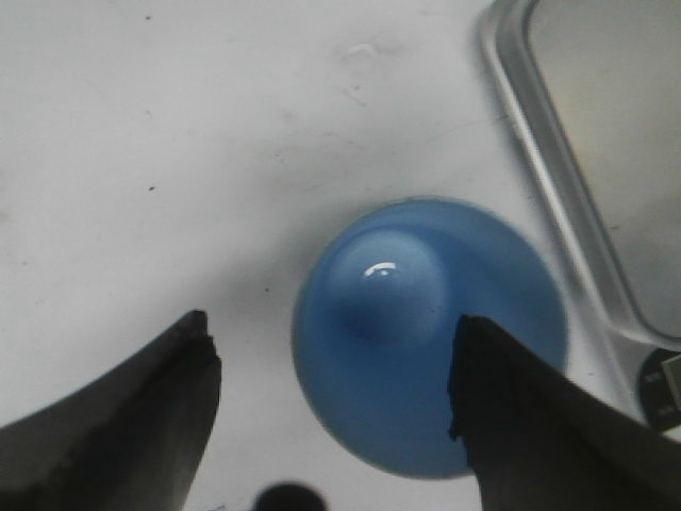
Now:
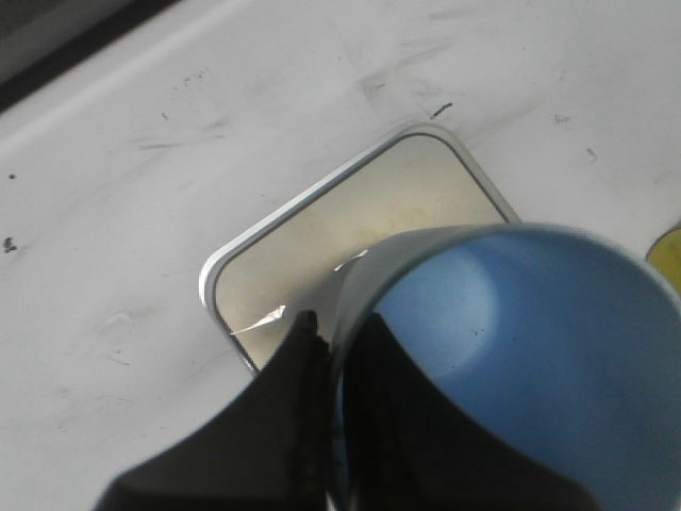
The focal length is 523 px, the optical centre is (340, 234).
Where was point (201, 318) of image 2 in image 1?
[457, 74]
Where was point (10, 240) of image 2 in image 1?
out of view
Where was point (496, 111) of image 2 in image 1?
out of view
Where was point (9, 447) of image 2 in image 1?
[215, 163]
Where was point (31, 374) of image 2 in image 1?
[255, 86]
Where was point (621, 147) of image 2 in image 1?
out of view
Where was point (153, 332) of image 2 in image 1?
[399, 76]
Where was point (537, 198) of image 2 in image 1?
out of view
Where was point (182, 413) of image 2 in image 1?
[412, 176]
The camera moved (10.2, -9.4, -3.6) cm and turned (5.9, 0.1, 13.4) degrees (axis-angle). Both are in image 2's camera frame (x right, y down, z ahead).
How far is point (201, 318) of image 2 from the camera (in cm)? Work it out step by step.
In image 1: (457, 74)
Lens distortion: small
Without the rotation = (457, 74) rotated by (-5.9, -0.1, -13.4) degrees = (420, 109)
Disparity in x = 420 - 201 = 219 px
Pixels from centre = 420 - 340 = 80 px
Depth = (focal length * move right - pixels from centre * move ahead) / disparity = (523 * 10.2 - 80 * (-3.6)) / 219 = (5334.6 - (-288)) / 219 = 5622.6 / 219 = 25.7 cm
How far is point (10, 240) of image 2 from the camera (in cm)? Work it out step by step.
In image 1: out of view, so can't triangulate
Estimated depth: about 25.7 cm
